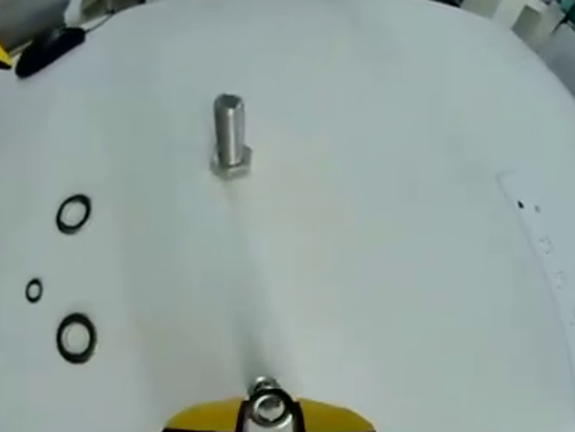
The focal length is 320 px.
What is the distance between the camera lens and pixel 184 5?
377mm

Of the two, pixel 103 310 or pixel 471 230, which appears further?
pixel 471 230

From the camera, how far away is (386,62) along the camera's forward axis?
0.351 m

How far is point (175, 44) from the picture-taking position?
0.321 metres

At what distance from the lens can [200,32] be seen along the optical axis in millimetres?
338

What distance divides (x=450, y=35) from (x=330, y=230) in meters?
0.492

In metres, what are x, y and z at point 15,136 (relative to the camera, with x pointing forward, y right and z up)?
(0.239, -0.282, 0.100)

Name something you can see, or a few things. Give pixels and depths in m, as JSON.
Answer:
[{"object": "small washer", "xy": [269, 405], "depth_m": 0.109}]

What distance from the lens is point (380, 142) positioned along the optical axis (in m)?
0.277

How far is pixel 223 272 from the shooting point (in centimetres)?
20.1

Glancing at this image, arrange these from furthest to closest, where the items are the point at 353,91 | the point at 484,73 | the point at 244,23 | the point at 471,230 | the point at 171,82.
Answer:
the point at 484,73 → the point at 244,23 → the point at 353,91 → the point at 171,82 → the point at 471,230

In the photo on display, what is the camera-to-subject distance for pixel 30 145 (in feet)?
0.769

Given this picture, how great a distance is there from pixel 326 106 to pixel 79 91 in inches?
10.20

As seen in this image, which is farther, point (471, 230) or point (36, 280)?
point (471, 230)

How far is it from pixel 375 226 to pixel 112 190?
203mm

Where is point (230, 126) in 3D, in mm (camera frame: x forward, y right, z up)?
(194, -35, 58)

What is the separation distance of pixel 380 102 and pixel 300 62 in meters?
0.095

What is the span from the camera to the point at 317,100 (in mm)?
292
